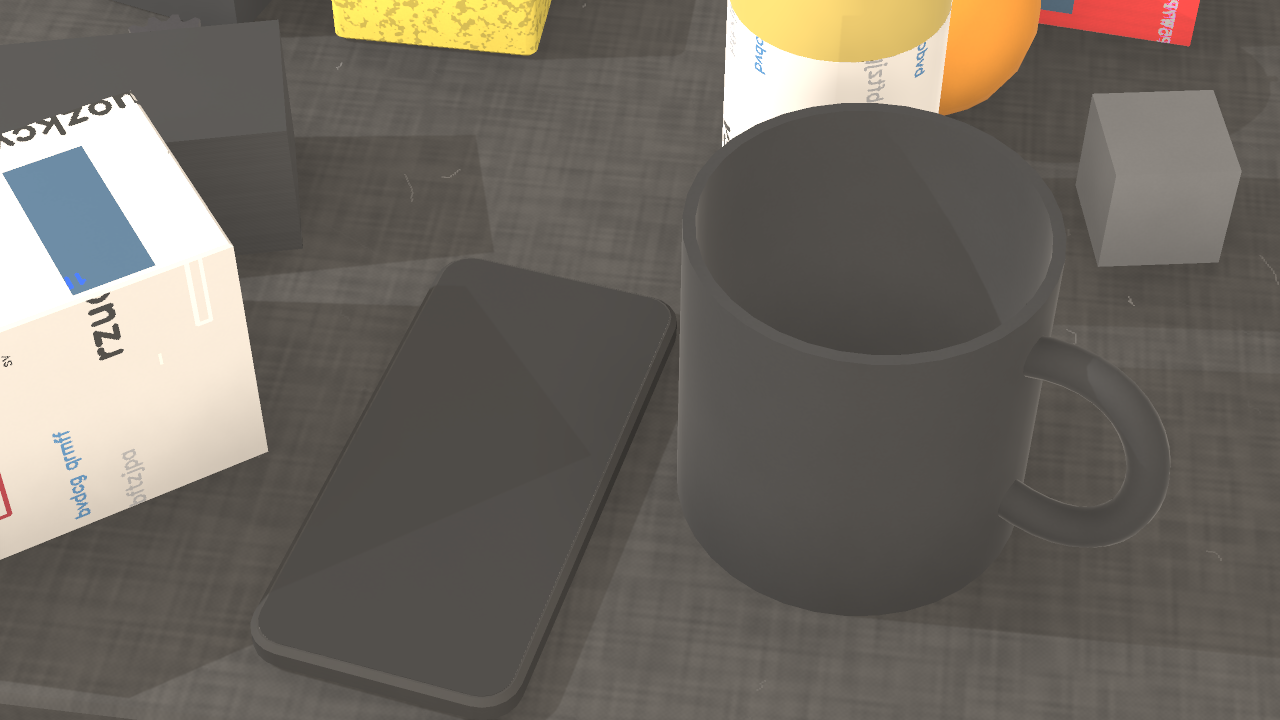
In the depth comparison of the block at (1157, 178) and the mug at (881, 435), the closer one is the mug.
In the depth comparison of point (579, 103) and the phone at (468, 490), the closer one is the phone at (468, 490).
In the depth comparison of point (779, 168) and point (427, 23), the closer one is point (779, 168).
